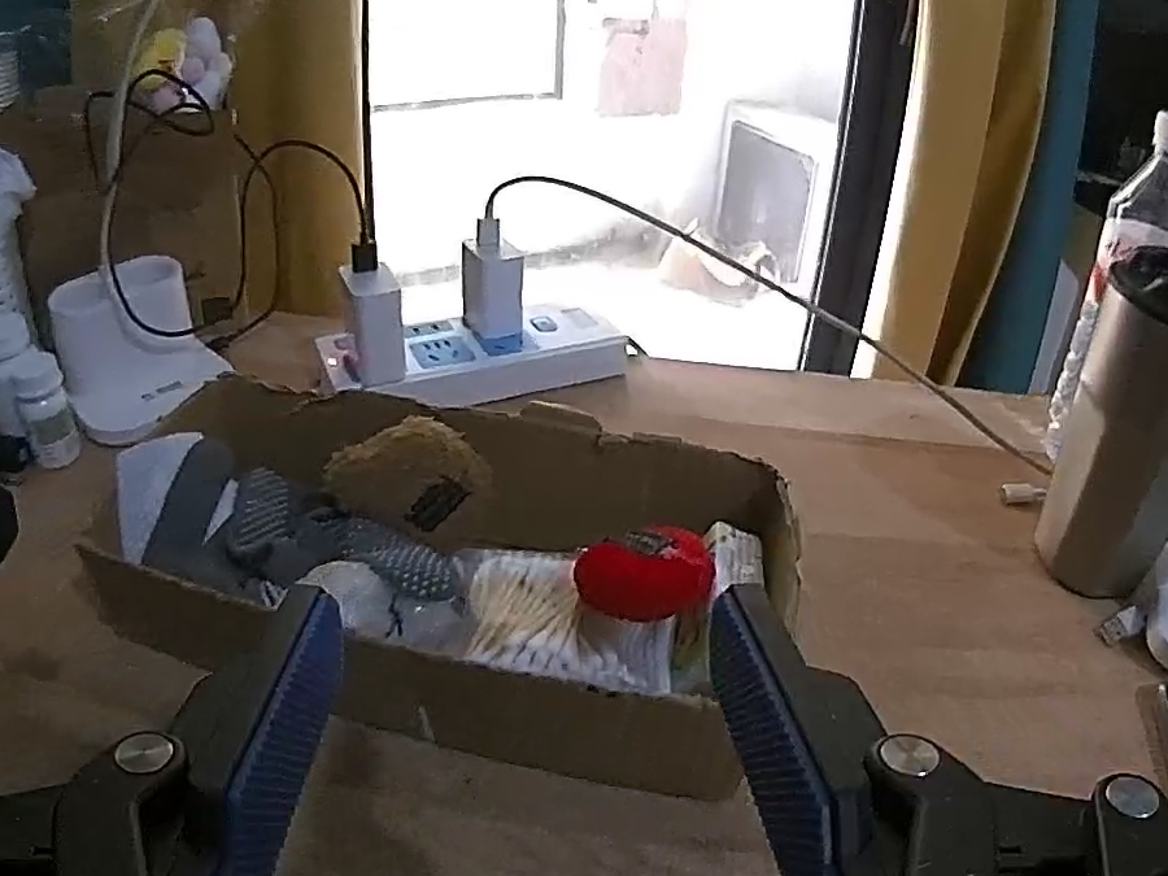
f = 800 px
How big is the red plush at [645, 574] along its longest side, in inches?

close to 1.9 in

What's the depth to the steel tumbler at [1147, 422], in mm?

It's roughly 277 mm from the lens.

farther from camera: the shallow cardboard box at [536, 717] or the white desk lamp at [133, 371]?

I'd go with the white desk lamp.

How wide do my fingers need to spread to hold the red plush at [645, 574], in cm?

3.2 cm

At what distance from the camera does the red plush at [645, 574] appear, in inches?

The camera is 10.4 in from the red plush at [645, 574].

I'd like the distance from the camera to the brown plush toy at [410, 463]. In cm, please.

31.5 cm, roughly.

